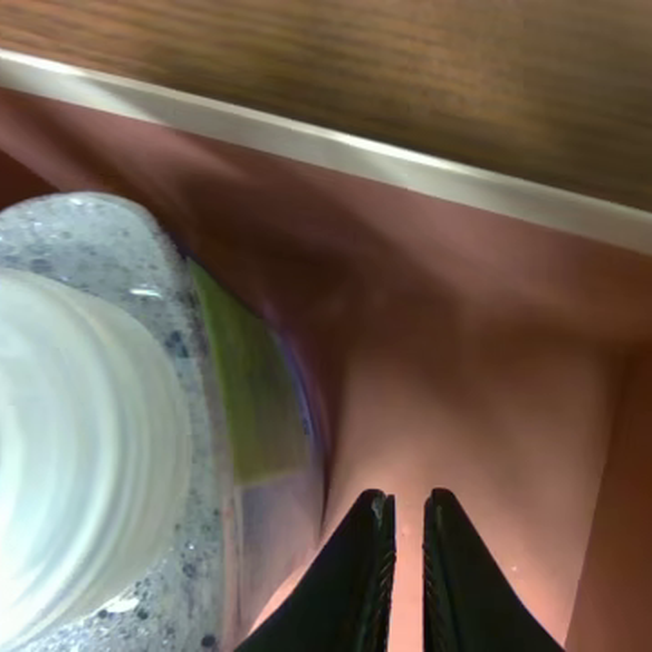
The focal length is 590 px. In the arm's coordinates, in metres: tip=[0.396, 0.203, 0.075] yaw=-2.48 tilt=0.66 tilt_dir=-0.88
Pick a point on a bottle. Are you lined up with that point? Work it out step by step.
Bottle: pixel (11, 435)
Where the gripper would land, going straight down: (408, 502)
Offset right in the image ≈ -0.040 m
Offset up in the image ≈ 0.014 m
Image right, in the arm's axes = (cos(yaw), sin(yaw)) = (cos(-2.48), sin(-2.48)) = (-0.789, -0.614)
Image up, in the arm's axes = (-sin(yaw), cos(yaw)) = (0.614, -0.789)
Move = offset right × image right + offset up × image up = -0.040 × (-0.789, -0.614) + 0.014 × (0.614, -0.789) = (0.040, 0.014) m
New position = tip + move = (0.396, 0.203) + (0.040, 0.014) = (0.436, 0.217) m
Length of the move = √(0.040² + 0.014²) = 0.042 m
Lined up (within 0.02 m)? 0.042 ≥ 0.02, so no
